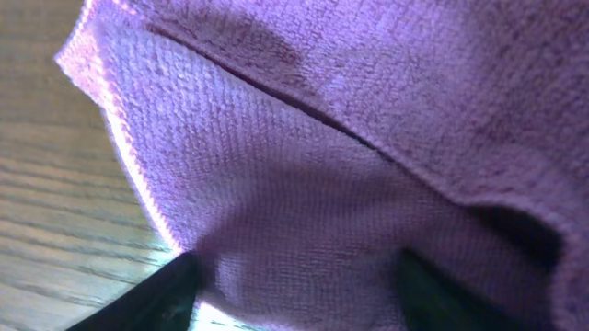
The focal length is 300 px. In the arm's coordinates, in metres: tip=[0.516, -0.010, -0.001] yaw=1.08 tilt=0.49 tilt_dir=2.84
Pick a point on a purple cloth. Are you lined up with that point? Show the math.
Purple cloth: at (324, 122)
Spot straight below the gripper: (293, 266)
Offset right in the image ≈ 0.010 m
Offset up in the image ≈ 0.049 m
Image right, in the arm's axes = (cos(yaw), sin(yaw)) = (cos(1.08), sin(1.08)) = (0.471, 0.882)
Image up, in the arm's axes = (-sin(yaw), cos(yaw)) = (-0.882, 0.471)
Move = offset right × image right + offset up × image up = 0.010 × (0.471, 0.882) + 0.049 × (-0.882, 0.471) = (-0.039, 0.032) m
Goal = tip + move = (0.516, -0.010) + (-0.039, 0.032) = (0.477, 0.022) m
Length of the move = √((-0.039)² + 0.032²) = 0.050 m
Lined up (within 0.02 m)? 0.050 ≥ 0.02, so no
